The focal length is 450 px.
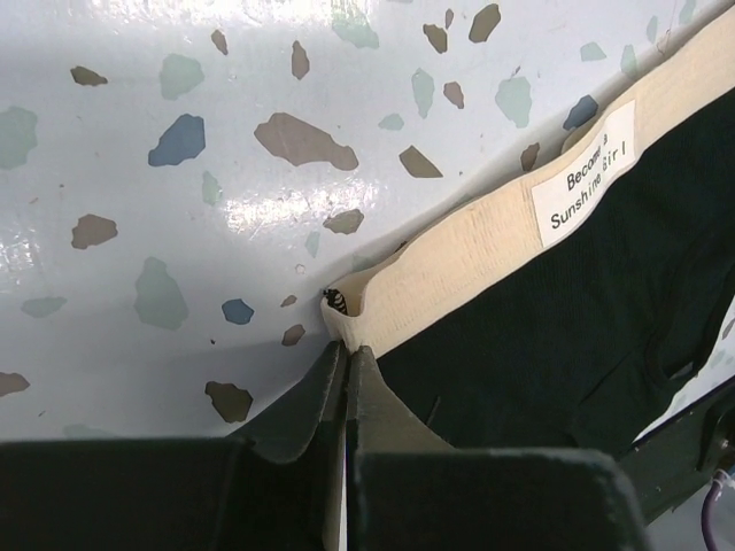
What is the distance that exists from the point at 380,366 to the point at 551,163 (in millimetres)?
94

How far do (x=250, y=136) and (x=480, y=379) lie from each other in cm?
13.4

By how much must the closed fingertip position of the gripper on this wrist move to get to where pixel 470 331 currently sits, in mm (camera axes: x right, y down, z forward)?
(46, -4, 30)

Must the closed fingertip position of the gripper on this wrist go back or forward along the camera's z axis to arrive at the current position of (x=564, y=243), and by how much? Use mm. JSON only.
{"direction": "forward", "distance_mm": 42}

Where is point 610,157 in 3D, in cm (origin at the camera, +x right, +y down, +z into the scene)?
(9.4, -4.9, 17.8)

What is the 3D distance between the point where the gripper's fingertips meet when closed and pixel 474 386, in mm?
69

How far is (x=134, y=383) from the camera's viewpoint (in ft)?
0.404

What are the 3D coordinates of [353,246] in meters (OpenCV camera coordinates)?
(-0.007, -0.010, 0.143)

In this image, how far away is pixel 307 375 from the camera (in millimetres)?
110

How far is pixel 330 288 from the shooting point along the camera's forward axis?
5.66 inches

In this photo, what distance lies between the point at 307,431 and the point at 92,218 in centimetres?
7.3

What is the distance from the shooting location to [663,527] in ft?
1.357

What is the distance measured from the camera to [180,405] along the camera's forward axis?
132 millimetres

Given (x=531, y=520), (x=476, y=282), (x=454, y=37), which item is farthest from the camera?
(x=476, y=282)

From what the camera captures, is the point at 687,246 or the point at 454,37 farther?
the point at 687,246

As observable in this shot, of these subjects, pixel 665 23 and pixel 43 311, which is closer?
pixel 43 311

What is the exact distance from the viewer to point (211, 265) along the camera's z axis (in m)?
0.122

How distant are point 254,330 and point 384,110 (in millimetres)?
76

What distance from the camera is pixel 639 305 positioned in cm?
24.1

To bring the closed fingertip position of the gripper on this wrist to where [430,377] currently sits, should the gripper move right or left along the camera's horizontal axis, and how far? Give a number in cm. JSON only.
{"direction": "right", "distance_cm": 3.0}

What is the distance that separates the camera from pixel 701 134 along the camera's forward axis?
0.215 metres

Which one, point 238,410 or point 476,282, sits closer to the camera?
point 238,410

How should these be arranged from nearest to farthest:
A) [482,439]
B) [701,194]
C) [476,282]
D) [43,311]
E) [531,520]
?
[531,520]
[43,311]
[476,282]
[482,439]
[701,194]

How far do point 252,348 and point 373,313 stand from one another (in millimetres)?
39

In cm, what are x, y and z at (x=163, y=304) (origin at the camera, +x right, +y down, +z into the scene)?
(-5.7, 0.7, 11.9)

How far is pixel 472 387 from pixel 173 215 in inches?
5.32

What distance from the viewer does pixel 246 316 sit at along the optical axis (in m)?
0.133
